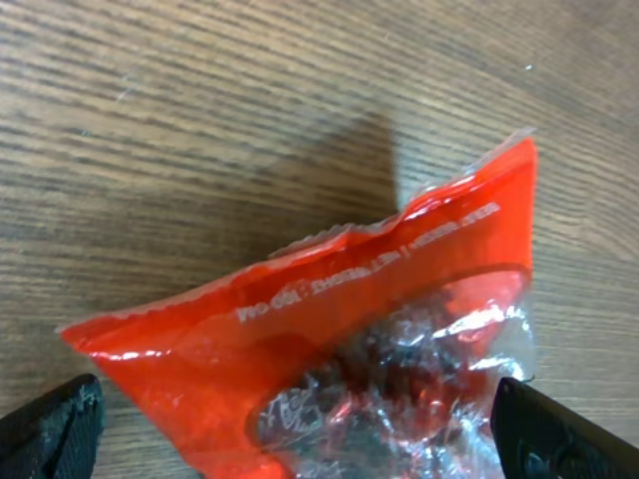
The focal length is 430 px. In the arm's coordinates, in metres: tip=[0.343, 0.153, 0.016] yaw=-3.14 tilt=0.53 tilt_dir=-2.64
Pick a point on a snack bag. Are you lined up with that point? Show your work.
Snack bag: pixel (316, 370)
Spot straight below the gripper: (297, 396)
Gap right in the picture: about 0.002 m
Gap up in the picture: about 0.008 m
Picture right, in the arm's axes = (cos(yaw), sin(yaw)) = (cos(-3.14), sin(-3.14)) = (-1.000, -0.002)
Picture up, in the arm's axes = (-sin(yaw), cos(yaw)) = (0.002, -1.000)
Move = gap right * picture right + gap up * picture up = 0.002 * (-1.000, -0.002) + 0.008 * (0.002, -1.000) = (-0.002, -0.008) m
Target = tip + move = (0.343, 0.153) + (-0.002, -0.008) = (0.341, 0.145) m
Length of the move = sqrt((-0.002)^2 + (-0.008)^2) = 0.008 m
Lined up (within 0.02 m)? 0.008 < 0.02, so yes
